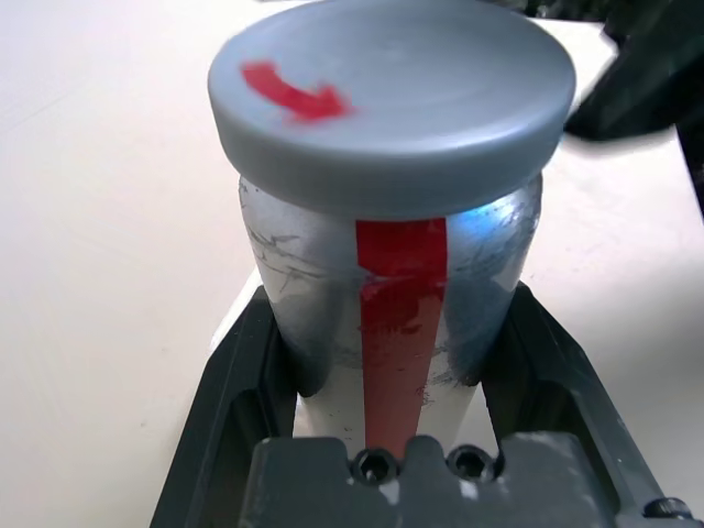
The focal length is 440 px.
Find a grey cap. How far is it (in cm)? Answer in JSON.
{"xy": [360, 109], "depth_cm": 6.3}
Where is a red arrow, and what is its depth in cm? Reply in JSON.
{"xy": [323, 103], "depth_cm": 6.4}
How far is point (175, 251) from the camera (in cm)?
29.5
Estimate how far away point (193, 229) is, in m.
0.312
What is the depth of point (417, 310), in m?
0.080
